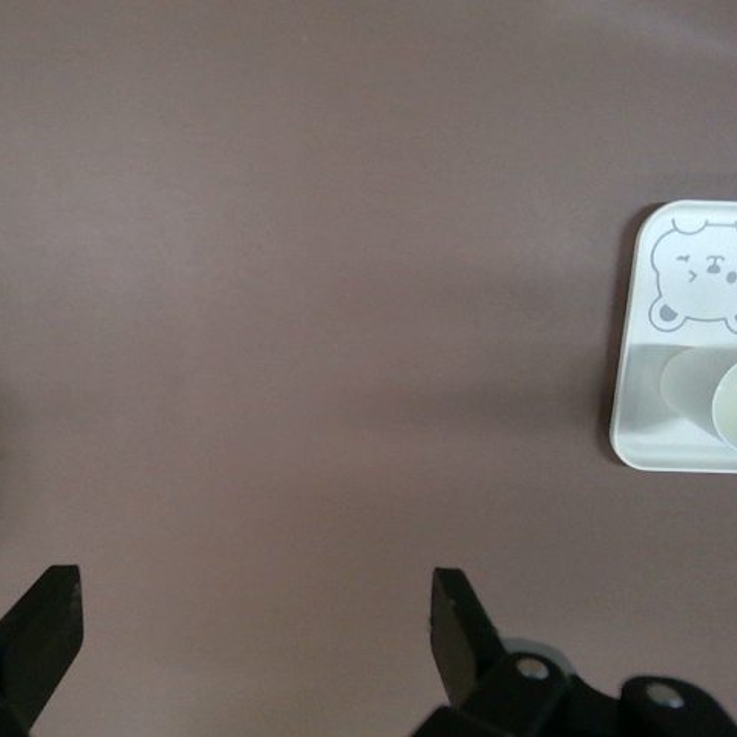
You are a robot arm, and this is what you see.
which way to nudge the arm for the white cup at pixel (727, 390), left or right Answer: Right.
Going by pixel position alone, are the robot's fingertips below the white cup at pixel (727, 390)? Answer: Yes.
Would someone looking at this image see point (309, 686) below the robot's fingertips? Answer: Yes.
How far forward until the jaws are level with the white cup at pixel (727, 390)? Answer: The white cup at pixel (727, 390) is 0.250 m ahead.
